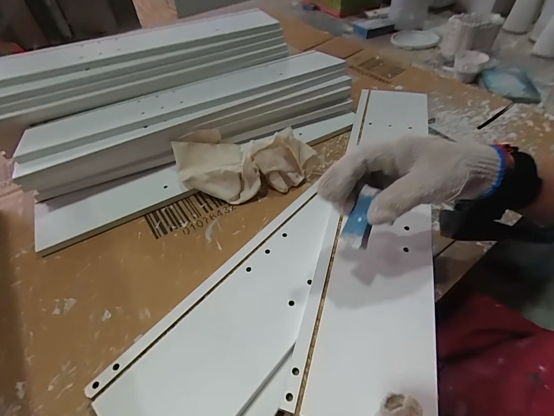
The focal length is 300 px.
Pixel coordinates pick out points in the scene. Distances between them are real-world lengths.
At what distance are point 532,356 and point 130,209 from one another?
1.661 ft

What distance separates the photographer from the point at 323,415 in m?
0.236

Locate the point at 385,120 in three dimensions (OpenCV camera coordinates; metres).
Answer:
(0.215, -0.174, 0.590)

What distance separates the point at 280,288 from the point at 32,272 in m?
0.324

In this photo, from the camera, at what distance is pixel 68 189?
45.4cm

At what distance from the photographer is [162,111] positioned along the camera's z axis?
0.478m

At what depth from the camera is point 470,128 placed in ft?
1.769

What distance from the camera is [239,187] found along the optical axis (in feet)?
1.440

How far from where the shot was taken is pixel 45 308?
0.349 m

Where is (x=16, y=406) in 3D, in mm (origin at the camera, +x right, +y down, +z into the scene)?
(-249, 189, 284)

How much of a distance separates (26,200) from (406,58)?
864 mm

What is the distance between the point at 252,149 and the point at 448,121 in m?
0.393

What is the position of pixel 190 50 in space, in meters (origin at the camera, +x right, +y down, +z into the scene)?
(-0.157, -0.286, 0.539)

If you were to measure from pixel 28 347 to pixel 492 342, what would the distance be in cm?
50.3

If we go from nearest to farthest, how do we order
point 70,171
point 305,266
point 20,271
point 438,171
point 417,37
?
1. point 438,171
2. point 305,266
3. point 20,271
4. point 70,171
5. point 417,37

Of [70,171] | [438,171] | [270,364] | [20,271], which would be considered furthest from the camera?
[70,171]

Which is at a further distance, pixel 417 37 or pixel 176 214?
pixel 417 37

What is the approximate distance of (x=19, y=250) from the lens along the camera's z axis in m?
0.408

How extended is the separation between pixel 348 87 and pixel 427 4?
1.939ft

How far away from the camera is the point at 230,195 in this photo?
44.2cm

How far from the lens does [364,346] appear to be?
0.899 ft

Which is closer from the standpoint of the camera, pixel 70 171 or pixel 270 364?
pixel 270 364
